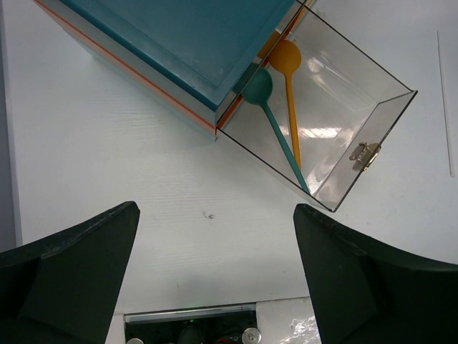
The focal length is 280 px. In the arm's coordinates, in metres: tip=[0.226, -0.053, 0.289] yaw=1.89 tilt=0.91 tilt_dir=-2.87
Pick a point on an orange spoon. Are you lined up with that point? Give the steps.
Orange spoon: pixel (285, 57)
Going straight down, the gripper lands at: (210, 192)
Gap right in the picture ≈ 0.086 m
Gap up in the picture ≈ 0.164 m
Picture right, in the arm's axes = (cos(yaw), sin(yaw)) = (cos(1.89), sin(1.89)) = (-0.314, 0.949)
Picture up, in the arm's axes = (-sin(yaw), cos(yaw)) = (-0.949, -0.314)
Move = gap right · picture right + gap up · picture up = 0.086 · (-0.314, 0.949) + 0.164 · (-0.949, -0.314) = (-0.183, 0.030) m
New position = tip + move = (0.226, -0.053) + (-0.183, 0.030) = (0.043, -0.023) m
Length of the move = √((-0.183)² + 0.030²) = 0.185 m
Lined up (within 0.02 m)? 0.185 ≥ 0.02, so no
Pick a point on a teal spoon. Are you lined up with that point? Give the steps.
Teal spoon: pixel (256, 92)
Going straight down, the gripper lands at: (210, 192)
Gap right in the picture ≈ 0.051 m
Gap up in the picture ≈ 0.119 m
Picture right, in the arm's axes = (cos(yaw), sin(yaw)) = (cos(1.89), sin(1.89)) = (-0.314, 0.949)
Picture up, in the arm's axes = (-sin(yaw), cos(yaw)) = (-0.949, -0.314)
Move = gap right · picture right + gap up · picture up = 0.051 · (-0.314, 0.949) + 0.119 · (-0.949, -0.314) = (-0.129, 0.011) m
New position = tip + move = (0.226, -0.053) + (-0.129, 0.011) = (0.097, -0.042) m
Length of the move = √((-0.129)² + 0.011²) = 0.129 m
Lined up (within 0.02 m)? 0.129 ≥ 0.02, so no
